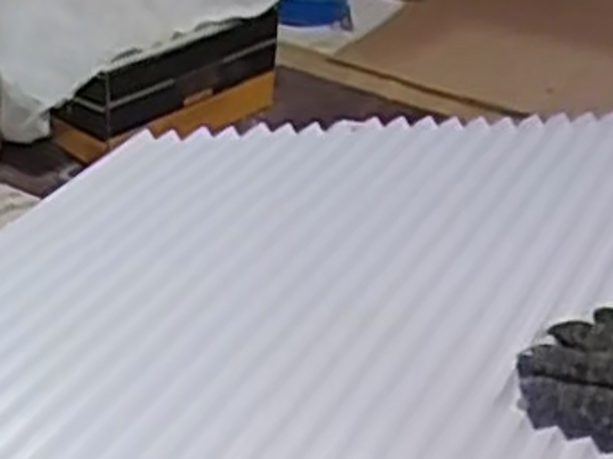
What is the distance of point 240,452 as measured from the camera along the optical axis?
568 mm

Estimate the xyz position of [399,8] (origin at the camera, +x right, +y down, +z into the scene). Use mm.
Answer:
(112, -271, 1375)

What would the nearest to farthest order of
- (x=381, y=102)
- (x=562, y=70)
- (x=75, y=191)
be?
(x=75, y=191)
(x=381, y=102)
(x=562, y=70)

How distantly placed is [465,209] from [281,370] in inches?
11.07

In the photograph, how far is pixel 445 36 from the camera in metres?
1.408

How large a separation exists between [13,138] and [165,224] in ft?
0.866

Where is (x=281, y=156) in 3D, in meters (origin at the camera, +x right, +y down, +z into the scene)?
(-0.019, -0.054, 0.812)

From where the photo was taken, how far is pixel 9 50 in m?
0.901

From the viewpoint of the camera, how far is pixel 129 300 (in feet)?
2.112

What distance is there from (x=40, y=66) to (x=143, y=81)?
9.1 cm

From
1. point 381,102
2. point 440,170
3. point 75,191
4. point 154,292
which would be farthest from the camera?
point 381,102

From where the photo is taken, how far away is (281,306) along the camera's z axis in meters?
0.689

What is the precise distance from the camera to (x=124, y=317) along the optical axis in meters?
0.626

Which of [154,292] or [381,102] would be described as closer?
[154,292]

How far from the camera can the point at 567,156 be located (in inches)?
36.31

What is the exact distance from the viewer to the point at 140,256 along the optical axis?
2.253ft

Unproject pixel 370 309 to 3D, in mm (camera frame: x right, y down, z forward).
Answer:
(40, 51, 707)

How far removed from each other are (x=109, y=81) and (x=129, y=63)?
0.035m

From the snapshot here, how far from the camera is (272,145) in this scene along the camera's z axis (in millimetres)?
808

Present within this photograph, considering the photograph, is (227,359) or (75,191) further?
(75,191)

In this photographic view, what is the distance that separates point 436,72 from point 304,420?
0.836 m

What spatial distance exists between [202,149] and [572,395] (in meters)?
0.335

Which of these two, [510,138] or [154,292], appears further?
[510,138]
